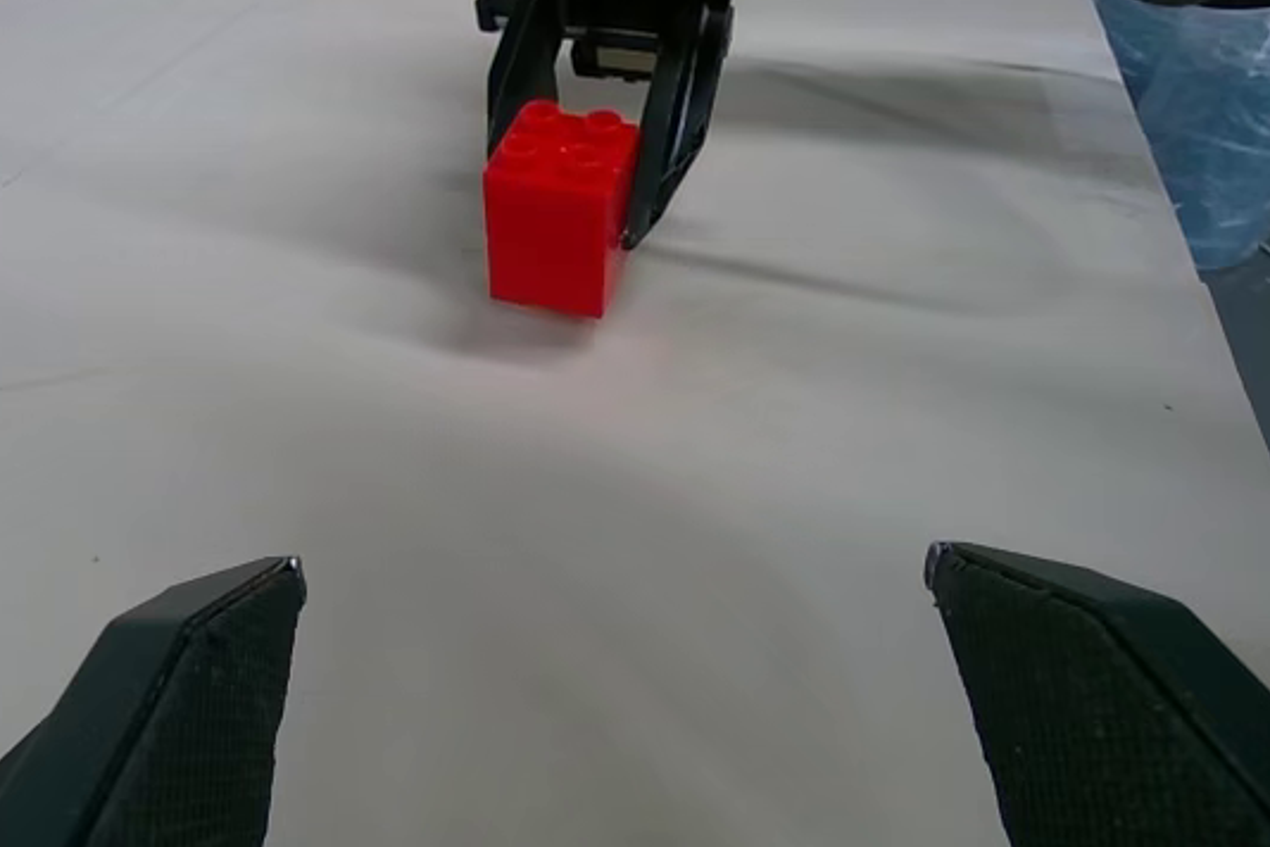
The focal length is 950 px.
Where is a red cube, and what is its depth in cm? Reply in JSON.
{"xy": [560, 174], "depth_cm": 22.2}
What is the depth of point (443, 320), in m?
0.255
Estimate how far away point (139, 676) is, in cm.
7.0
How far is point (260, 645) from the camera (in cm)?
8.7
